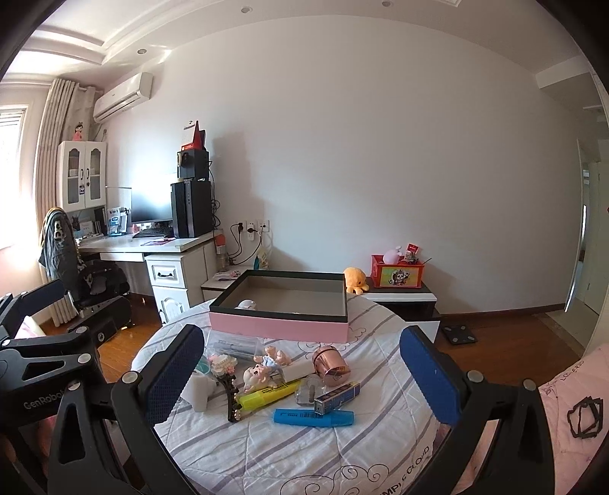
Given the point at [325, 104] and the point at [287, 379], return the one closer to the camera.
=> The point at [287, 379].
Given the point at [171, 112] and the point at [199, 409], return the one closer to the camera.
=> The point at [199, 409].
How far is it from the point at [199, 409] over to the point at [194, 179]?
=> 1.45 m.
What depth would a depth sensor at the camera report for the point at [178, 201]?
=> 1.33 m.
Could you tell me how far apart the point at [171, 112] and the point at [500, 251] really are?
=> 3.09 m.
